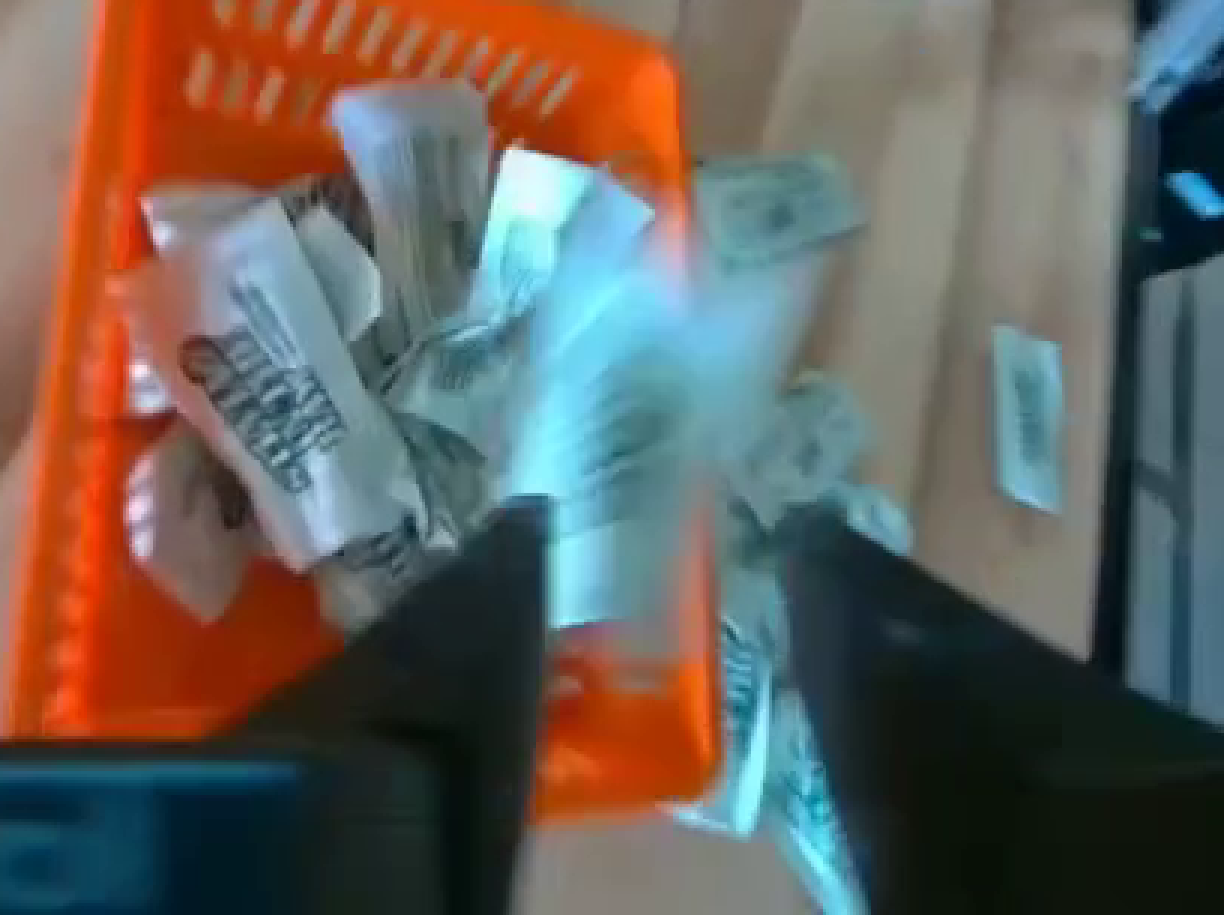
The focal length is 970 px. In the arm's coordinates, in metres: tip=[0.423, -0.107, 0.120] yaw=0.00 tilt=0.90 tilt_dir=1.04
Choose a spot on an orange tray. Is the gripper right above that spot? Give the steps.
Orange tray: pixel (267, 7)
Where the gripper would land: (340, 658)
Offset right in the image: about -0.043 m
Offset up in the image: about 0.112 m
Image right, in the arm's axes = (cos(yaw), sin(yaw)) = (cos(0.00), sin(0.00)) = (1.000, 0.000)
Image up, in the arm's axes = (-sin(yaw), cos(yaw)) = (0.000, 1.000)
Move = offset right * image right + offset up * image up = -0.043 * (1.000, 0.000) + 0.112 * (0.000, 1.000) = (-0.043, 0.112) m
New position = tip + move = (0.423, -0.107) + (-0.043, 0.112) = (0.380, 0.005) m
Length of the move = sqrt((-0.043)^2 + 0.112^2) = 0.120 m
Lined up (within 0.02 m)? 0.120 >= 0.02, so no
